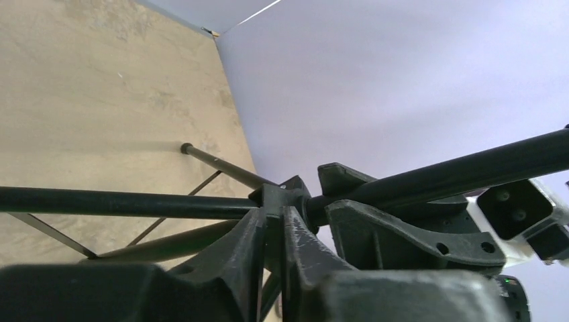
viewer distance to point <369, 261> - 182 mm
viewer distance to point <335, 18> - 609 mm
viewer distance to point <178, 180> - 438 mm
viewer distance to point <346, 255> - 174 mm
viewer distance to point <251, 165> - 650 mm
